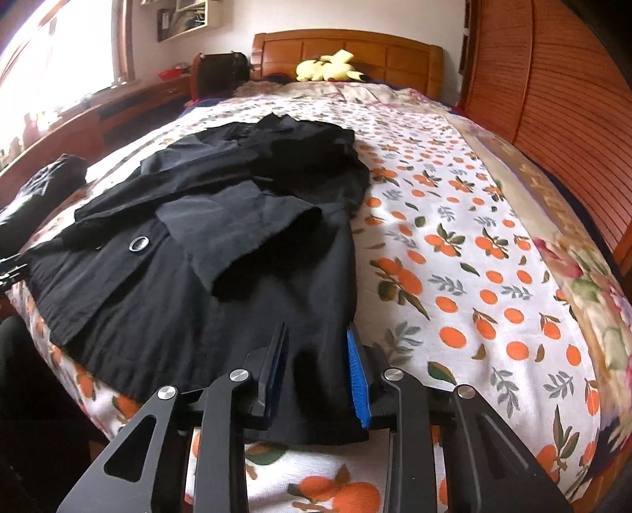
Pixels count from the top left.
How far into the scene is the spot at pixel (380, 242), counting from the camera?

22.7cm

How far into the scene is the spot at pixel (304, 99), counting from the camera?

100.6cm

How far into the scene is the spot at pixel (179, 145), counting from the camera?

43.8cm

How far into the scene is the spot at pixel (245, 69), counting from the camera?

140.0cm

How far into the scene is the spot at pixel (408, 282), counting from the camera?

18.5cm

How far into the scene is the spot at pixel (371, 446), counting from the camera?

9.9cm

